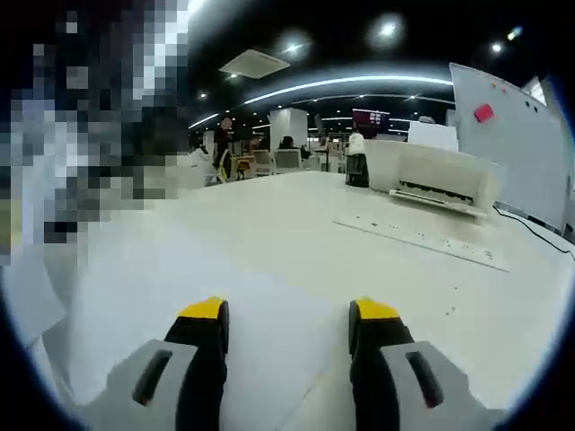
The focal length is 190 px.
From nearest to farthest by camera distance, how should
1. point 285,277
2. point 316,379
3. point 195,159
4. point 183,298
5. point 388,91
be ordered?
point 316,379 < point 183,298 < point 285,277 < point 195,159 < point 388,91

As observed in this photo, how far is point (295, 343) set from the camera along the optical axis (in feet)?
0.309

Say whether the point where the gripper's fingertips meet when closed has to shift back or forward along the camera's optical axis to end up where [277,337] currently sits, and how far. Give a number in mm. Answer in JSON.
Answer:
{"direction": "back", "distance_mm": 29}

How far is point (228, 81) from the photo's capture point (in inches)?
115.92

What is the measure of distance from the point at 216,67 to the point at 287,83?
1573 mm

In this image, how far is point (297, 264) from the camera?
17.6 centimetres

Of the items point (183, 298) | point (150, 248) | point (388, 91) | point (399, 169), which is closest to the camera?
point (183, 298)

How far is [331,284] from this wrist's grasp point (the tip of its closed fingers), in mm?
31

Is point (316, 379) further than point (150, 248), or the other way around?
point (150, 248)

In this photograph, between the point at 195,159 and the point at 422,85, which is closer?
the point at 195,159

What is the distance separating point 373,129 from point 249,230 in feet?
9.575

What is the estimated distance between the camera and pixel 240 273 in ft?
0.529

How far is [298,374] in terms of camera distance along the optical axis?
0.240 ft

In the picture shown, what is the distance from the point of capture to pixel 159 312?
105mm

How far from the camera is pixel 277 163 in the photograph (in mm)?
2842

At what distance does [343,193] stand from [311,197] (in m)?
0.101

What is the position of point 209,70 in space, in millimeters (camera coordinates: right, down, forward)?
(-1401, -2638, 2391)

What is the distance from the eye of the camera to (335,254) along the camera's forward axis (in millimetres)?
192

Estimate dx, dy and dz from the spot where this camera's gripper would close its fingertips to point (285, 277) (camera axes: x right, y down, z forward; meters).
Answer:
(-0.014, -0.004, 0.029)

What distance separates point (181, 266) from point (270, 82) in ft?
13.867

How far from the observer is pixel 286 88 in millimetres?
3563

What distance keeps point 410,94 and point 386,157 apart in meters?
4.700

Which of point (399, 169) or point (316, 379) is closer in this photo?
point (316, 379)

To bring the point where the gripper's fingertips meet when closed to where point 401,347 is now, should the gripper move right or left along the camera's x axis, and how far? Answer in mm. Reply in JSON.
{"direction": "right", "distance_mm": 36}

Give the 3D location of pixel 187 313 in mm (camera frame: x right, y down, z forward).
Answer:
(-54, 51, 81)

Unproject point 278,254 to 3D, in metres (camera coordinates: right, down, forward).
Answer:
(-0.010, 0.038, 0.194)

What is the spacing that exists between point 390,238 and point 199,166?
2.024 metres
